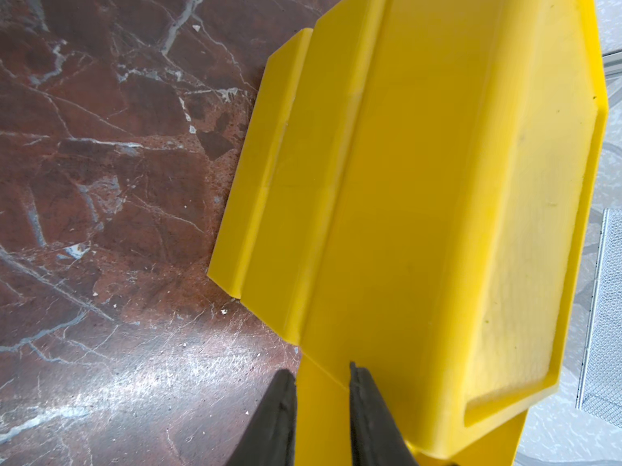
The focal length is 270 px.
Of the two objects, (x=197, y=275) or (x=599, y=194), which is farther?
(x=599, y=194)

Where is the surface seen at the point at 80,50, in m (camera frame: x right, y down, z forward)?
(-0.157, -0.117, 0.191)

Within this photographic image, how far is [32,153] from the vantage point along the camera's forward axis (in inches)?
7.25

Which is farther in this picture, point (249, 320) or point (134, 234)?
point (249, 320)

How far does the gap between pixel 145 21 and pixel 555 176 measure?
28.8cm

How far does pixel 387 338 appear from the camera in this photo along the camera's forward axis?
9.7cm

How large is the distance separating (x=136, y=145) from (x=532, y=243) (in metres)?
0.26

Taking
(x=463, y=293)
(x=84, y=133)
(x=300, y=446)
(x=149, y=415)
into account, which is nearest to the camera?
(x=463, y=293)

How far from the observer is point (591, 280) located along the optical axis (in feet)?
1.76

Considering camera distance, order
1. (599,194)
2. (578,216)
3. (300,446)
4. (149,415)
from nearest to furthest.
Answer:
1. (300,446)
2. (578,216)
3. (149,415)
4. (599,194)

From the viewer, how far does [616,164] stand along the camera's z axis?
51.7cm

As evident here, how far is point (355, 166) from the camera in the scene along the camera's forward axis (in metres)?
0.13

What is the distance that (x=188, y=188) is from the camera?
0.24 metres

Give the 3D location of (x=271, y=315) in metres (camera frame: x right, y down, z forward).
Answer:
(-0.021, 0.041, 0.149)

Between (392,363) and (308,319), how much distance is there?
4.8cm

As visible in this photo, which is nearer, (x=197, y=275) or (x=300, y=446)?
(x=300, y=446)

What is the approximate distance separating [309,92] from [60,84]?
167mm

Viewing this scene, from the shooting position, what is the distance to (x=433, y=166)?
9.4 cm

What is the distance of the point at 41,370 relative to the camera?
19.9 centimetres

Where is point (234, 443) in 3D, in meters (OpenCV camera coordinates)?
(-0.081, 0.208, 0.297)

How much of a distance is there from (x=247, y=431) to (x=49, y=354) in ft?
0.71

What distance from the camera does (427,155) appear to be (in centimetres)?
9.6

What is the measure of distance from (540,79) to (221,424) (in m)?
0.35
